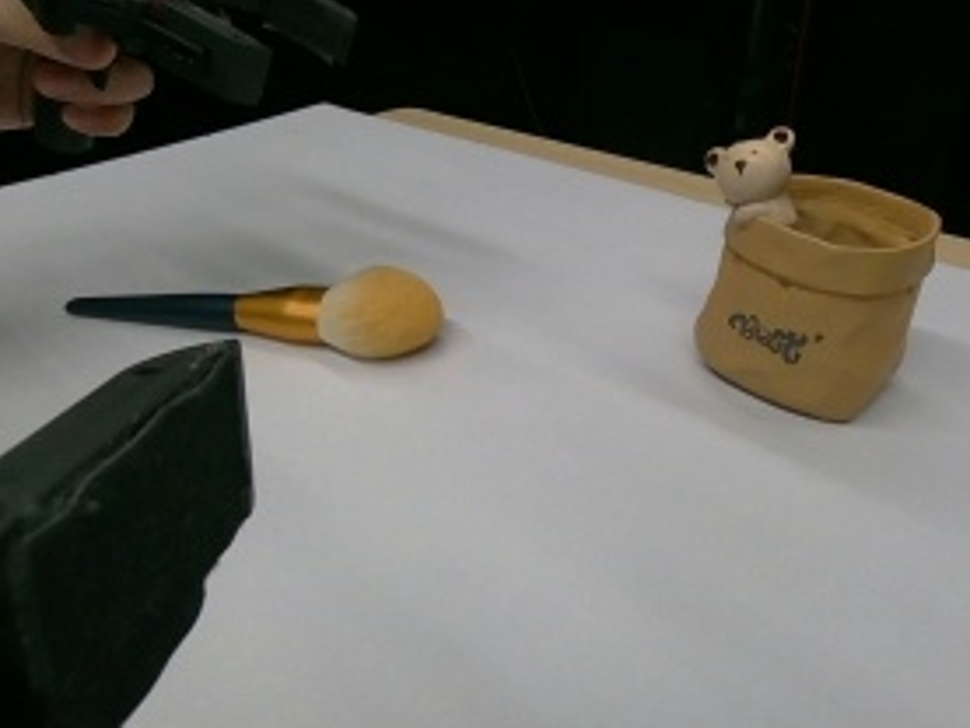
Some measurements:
Jaw opening for the tan bag-shaped pot (millimeters)? Roughly is fine. Reply in plain English.
Somewhere near 72 mm.
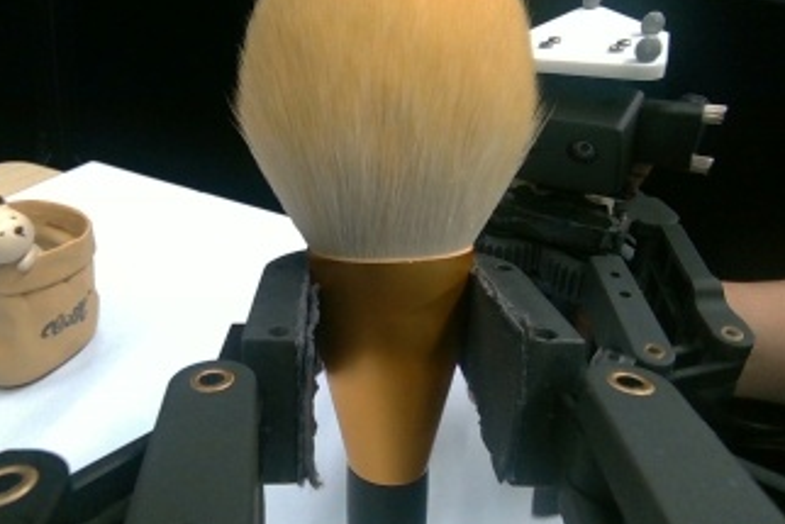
Jaw opening for the gold ferrule (millimeters)? Roughly is fine. Reply in plain English.
Somewhere near 22 mm.
